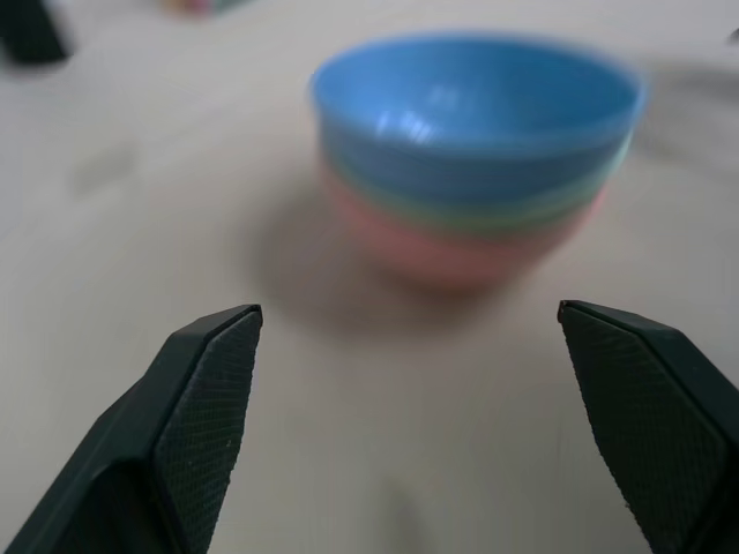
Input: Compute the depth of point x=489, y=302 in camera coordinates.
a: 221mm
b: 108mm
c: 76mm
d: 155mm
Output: a: 221mm
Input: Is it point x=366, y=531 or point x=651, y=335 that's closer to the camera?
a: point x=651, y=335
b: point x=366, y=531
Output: a: point x=651, y=335
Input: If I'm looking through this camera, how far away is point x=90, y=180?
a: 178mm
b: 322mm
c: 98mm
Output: b: 322mm
